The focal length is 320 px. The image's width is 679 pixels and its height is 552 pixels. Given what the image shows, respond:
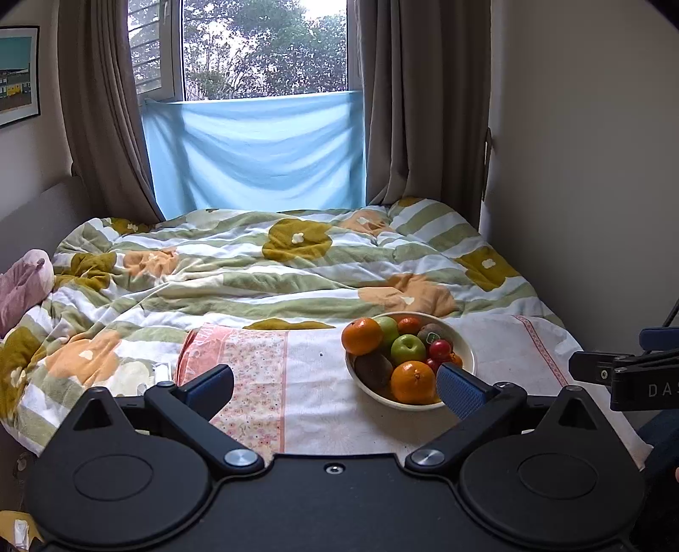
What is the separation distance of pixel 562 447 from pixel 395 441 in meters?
0.352

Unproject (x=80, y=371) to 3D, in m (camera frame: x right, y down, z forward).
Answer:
(-0.675, 0.203, 0.623)

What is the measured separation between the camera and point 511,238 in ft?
4.193

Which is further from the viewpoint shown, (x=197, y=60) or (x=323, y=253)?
(x=197, y=60)

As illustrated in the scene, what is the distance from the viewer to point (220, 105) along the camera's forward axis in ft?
4.282

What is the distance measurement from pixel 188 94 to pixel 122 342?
4.207ft

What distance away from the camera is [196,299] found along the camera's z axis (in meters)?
0.926

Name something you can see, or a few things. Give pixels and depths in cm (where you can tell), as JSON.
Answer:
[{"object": "pink floral band", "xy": [251, 365]}, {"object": "pink plush", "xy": [21, 285]}, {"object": "white cloth", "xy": [323, 408], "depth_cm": 41.9}, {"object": "pale bowl", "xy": [465, 345], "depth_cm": 47.1}, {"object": "rumpled flowered duvet", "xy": [255, 263], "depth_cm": 106.9}]

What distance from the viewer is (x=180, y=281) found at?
0.968 metres

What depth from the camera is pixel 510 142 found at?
1.151 meters

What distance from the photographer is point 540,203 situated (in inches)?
40.97

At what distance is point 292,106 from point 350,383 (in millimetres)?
1418

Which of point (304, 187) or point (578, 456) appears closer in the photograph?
point (578, 456)

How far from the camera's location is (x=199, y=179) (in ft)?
4.946

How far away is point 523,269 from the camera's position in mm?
1217

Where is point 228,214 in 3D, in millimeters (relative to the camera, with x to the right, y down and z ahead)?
(-462, -353, 1304)

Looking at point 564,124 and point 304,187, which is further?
point 304,187

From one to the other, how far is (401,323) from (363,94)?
1.179 meters
